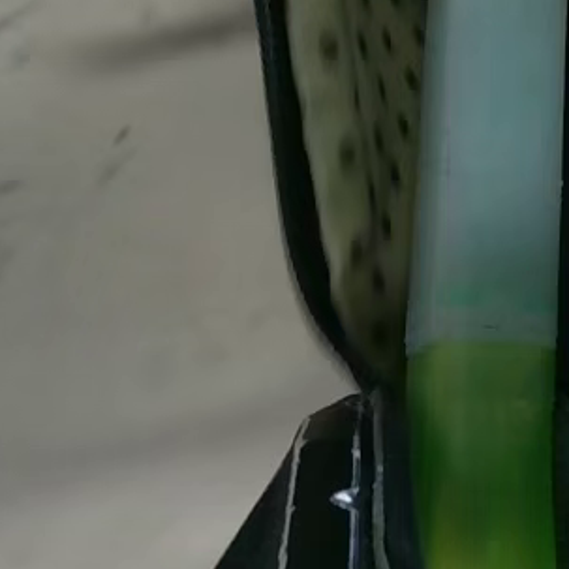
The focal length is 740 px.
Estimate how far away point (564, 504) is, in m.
0.083
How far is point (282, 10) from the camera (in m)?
0.099
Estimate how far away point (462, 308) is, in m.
0.090
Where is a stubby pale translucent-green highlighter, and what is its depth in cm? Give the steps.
Position in the image: (489, 199)
Endpoints: (413, 265), (556, 268)
Apparent size = sqrt((556 - 413)^2 + (268 - 265)^2) = 143 px
Actual size: about 1.8 cm
Depth = focal length * actual size / apparent size = 740 * 1.8 / 143 = 9.3 cm
